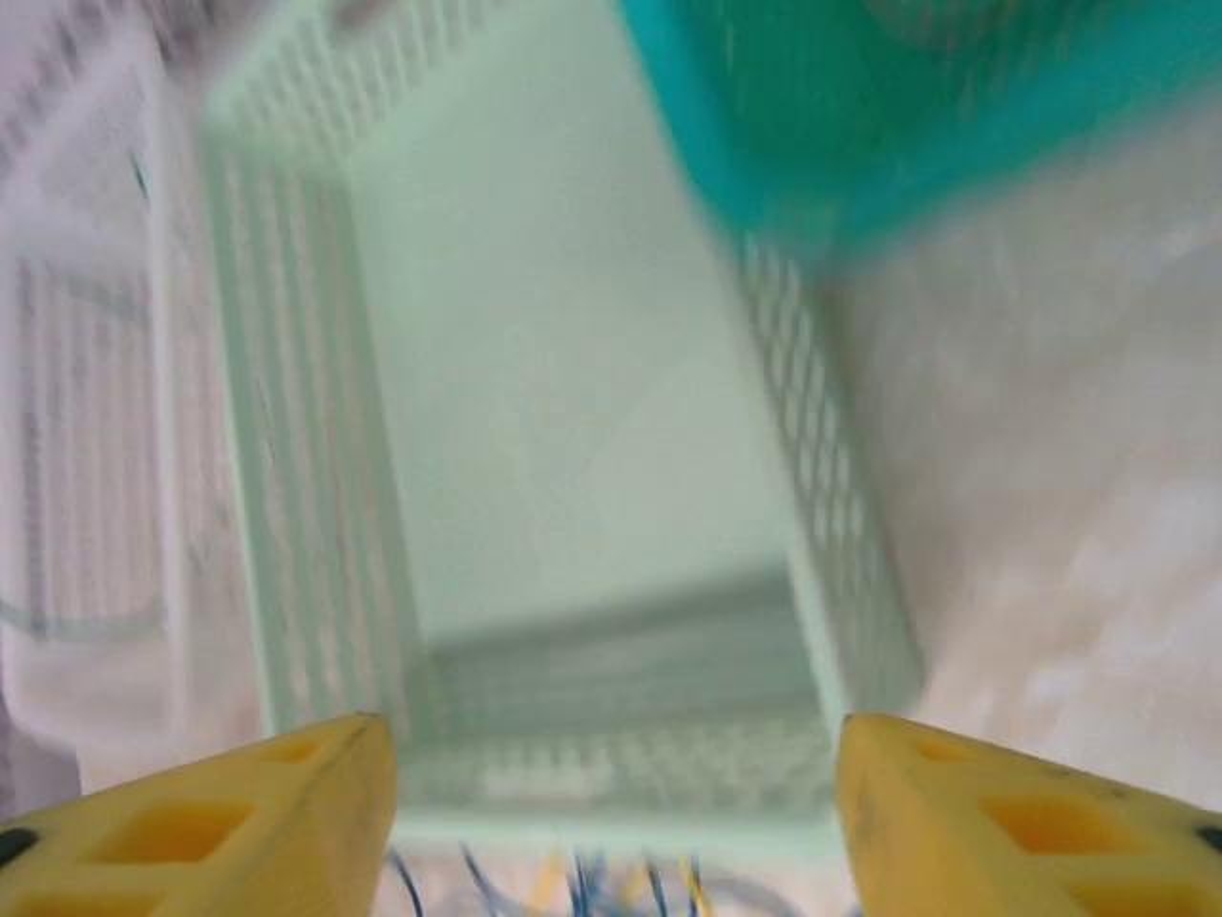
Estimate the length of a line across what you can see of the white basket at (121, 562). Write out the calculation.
Physical span ≈ 33.7 cm
Edges: (85, 80), (131, 743)
Span in pixels = √((131 - 85)² + (743 - 80)²) = 665 px
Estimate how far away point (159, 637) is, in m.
0.508
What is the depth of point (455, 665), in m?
0.359
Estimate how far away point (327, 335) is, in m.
0.380
